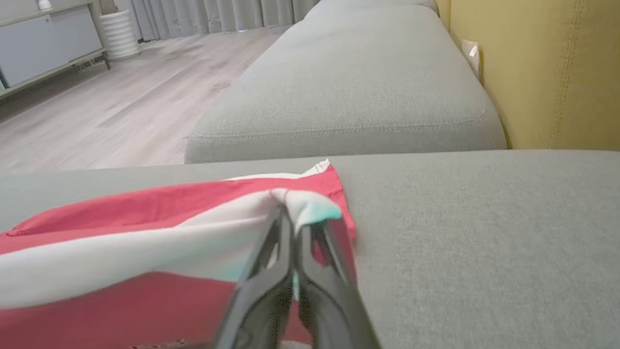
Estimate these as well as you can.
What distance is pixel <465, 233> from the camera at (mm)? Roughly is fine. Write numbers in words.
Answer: three hundred twenty-nine millimetres
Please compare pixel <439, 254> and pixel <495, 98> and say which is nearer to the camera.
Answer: pixel <439, 254>
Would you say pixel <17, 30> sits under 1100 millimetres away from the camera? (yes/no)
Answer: no
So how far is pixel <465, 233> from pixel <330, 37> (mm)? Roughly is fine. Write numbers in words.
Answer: eight hundred ninety-one millimetres
